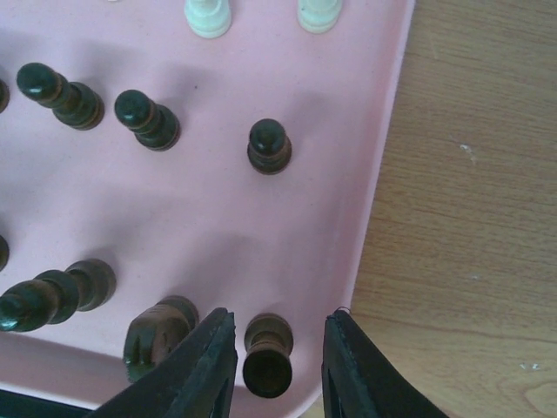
- what depth is the surface at 210,139 at
Round it. Reply in plain English.
- 0.12 meters.
- Can you tell how far the surface at 383,170 is from the camera? Round it. Reply in plain English.
- That's 0.13 meters.
- depth of the surface at 154,109
Round it. Reply in plain English.
- The surface at 154,109 sits about 0.10 meters away.
- Guess how far the surface at 506,269 is from the lens. Round it. Reply in plain English.
- I'd estimate 0.13 meters.
- Give me the range from the camera to the surface at 496,279. Round it. Reply in plain English.
- Around 0.12 meters.
